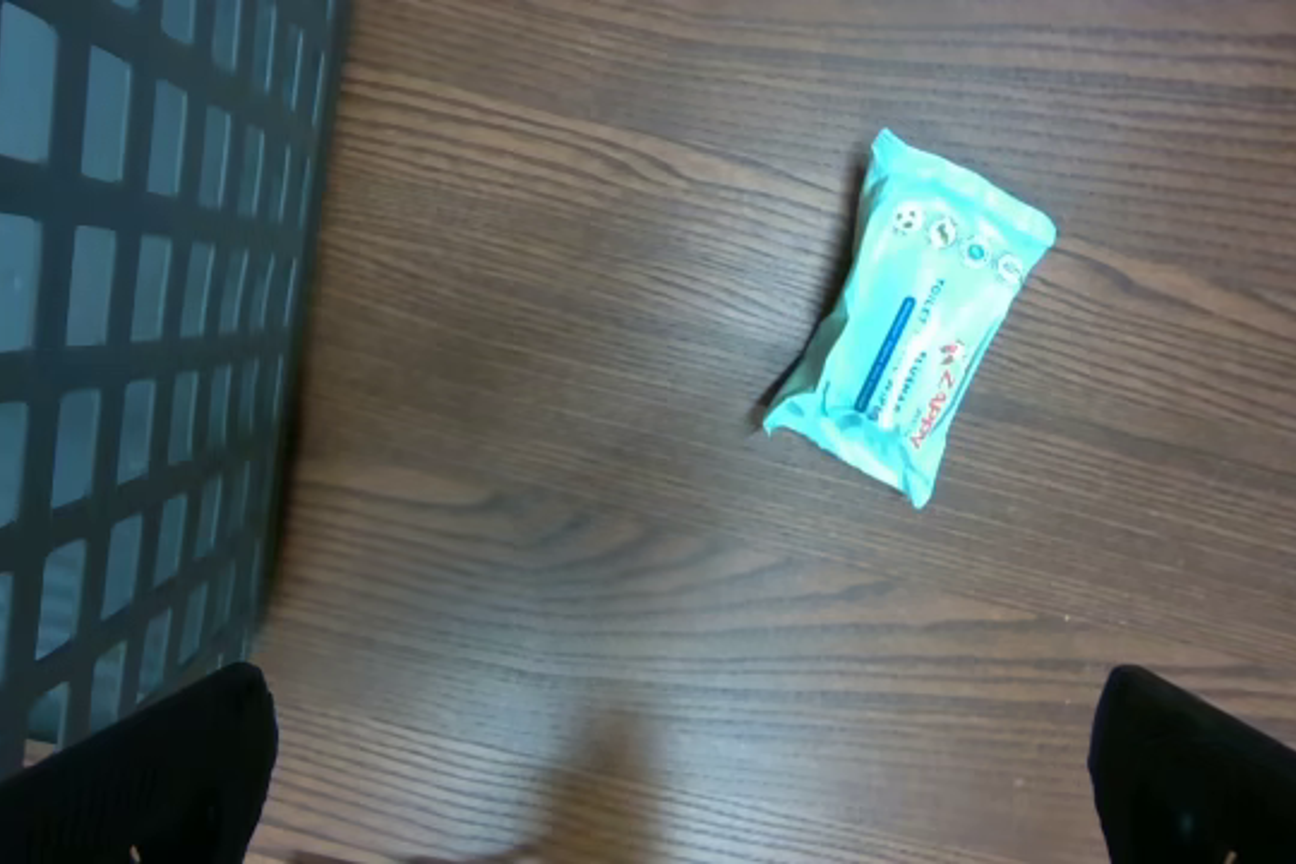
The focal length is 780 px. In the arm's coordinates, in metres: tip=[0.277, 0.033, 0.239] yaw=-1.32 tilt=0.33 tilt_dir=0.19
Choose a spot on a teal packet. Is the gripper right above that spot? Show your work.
Teal packet: at (951, 241)
Going straight down, the gripper lands at: (657, 439)
Gap right in the image: about 0.114 m
Gap up in the image: about 0.082 m
Image right, in the arm's axes = (cos(yaw), sin(yaw)) = (cos(-1.32), sin(-1.32)) = (0.248, -0.969)
Image up, in the arm's axes = (-sin(yaw), cos(yaw)) = (0.969, 0.248)
Move = gap right * image right + gap up * image up = 0.114 * (0.248, -0.969) + 0.082 * (0.969, 0.248) = (0.108, -0.090) m
Goal = tip + move = (0.277, 0.033) + (0.108, -0.090) = (0.385, -0.057) m
Length of the move = sqrt(0.108^2 + (-0.090)^2) = 0.141 m
Lined up (within 0.02 m)? 0.141 >= 0.02, so no
